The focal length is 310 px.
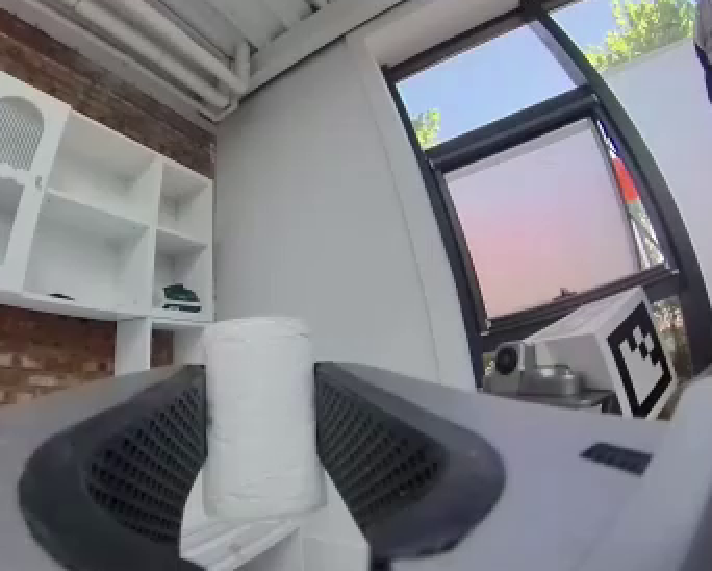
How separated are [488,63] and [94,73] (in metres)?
2.220

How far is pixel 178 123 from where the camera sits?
1563 millimetres

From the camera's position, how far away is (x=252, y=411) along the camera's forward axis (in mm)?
105

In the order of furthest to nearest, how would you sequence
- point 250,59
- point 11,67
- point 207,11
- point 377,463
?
point 250,59 > point 207,11 > point 11,67 > point 377,463

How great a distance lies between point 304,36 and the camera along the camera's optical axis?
1503 millimetres

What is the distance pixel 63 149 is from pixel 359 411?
1438mm

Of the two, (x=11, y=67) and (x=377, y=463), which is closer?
(x=377, y=463)

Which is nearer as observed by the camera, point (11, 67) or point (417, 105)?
point (11, 67)

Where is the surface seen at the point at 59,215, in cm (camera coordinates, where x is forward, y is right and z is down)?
(75.0, -100.2, -18.7)

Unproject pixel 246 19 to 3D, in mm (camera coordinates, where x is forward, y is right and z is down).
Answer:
(1399, -583, -1618)

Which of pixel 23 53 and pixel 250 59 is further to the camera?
pixel 250 59

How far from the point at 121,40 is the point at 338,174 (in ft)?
4.253

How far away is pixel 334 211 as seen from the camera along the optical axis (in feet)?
4.577

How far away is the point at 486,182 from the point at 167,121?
6.009ft

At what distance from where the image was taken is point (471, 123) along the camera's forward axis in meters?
1.539

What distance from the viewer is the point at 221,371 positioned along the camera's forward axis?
107mm

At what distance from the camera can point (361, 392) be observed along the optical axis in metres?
0.102

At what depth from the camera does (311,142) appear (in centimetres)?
150.1

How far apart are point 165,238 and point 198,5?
4.802 ft

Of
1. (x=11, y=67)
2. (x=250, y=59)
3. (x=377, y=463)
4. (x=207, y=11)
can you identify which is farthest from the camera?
(x=250, y=59)

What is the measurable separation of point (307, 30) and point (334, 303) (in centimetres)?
162.1

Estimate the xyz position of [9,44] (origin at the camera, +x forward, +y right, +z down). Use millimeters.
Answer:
(549, -1478, -996)

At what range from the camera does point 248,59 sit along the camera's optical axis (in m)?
1.563
